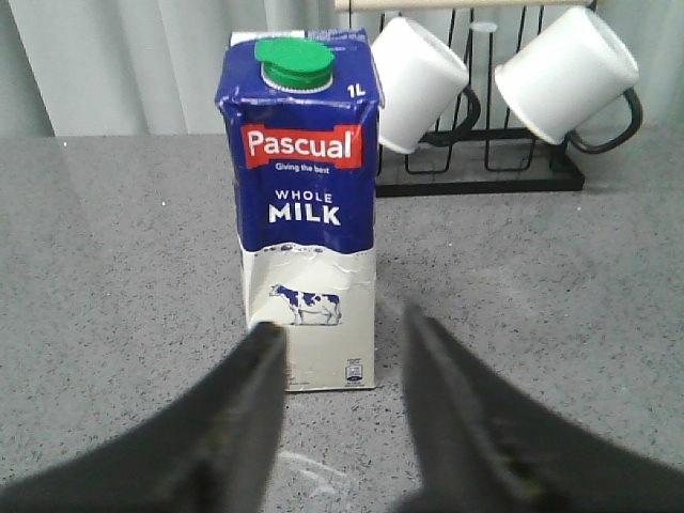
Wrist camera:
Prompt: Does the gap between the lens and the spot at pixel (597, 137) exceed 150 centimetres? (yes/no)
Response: no

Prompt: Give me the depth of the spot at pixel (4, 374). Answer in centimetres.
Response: Roughly 35.9 centimetres from the viewpoint.

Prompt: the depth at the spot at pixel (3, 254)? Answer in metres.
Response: It's 0.476 metres away.

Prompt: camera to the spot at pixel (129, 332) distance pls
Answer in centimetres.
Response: 38.8 centimetres from the camera.

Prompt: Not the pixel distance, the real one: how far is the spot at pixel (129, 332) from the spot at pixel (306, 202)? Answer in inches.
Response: Just about 8.2 inches.

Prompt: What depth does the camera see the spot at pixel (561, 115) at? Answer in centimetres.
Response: 46.5 centimetres from the camera.

